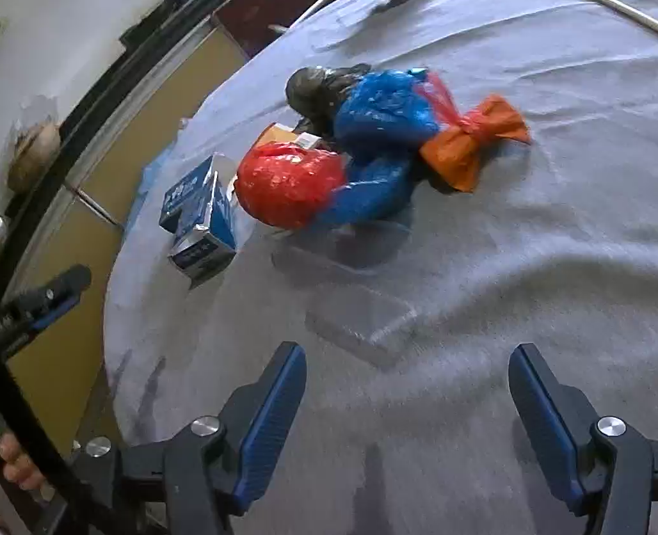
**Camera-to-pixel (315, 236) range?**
29.0 cm

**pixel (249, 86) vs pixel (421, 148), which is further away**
pixel (249, 86)

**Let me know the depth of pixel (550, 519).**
11.7 cm

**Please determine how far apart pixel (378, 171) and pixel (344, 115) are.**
5.1 cm

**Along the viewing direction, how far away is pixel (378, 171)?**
23.4 cm

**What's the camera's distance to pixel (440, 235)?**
22.5 cm

